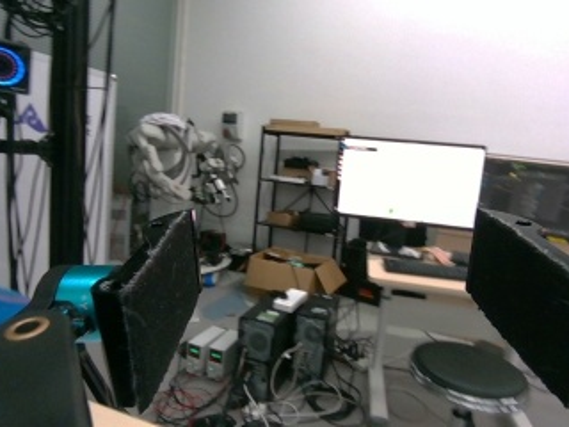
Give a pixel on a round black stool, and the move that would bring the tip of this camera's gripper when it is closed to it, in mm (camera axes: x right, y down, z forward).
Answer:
[470, 374], offset (510, 445, 954)

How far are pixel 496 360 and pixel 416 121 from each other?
220.5 centimetres

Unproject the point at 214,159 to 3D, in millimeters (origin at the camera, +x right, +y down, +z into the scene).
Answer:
(-585, -454, 3251)

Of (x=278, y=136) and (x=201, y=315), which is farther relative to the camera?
(x=278, y=136)

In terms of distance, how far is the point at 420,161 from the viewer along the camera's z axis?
1.661 metres

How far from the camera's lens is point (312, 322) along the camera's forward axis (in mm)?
1757

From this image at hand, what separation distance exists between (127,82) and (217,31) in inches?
38.41

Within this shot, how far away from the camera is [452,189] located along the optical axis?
1637 millimetres

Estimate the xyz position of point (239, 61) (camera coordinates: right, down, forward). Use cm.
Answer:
(-41.7, -141.0, 358.4)

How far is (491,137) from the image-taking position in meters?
2.789

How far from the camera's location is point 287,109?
3.429m

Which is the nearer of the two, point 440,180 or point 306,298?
point 440,180

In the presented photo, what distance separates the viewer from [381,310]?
1.805 meters

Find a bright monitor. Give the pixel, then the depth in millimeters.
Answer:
(409, 184), 1681 millimeters

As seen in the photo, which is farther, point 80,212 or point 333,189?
point 333,189

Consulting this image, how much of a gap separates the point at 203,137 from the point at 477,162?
2.346 metres

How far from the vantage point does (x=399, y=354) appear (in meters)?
2.136

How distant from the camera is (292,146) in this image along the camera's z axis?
345.6 centimetres

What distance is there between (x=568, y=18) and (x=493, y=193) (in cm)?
182.2
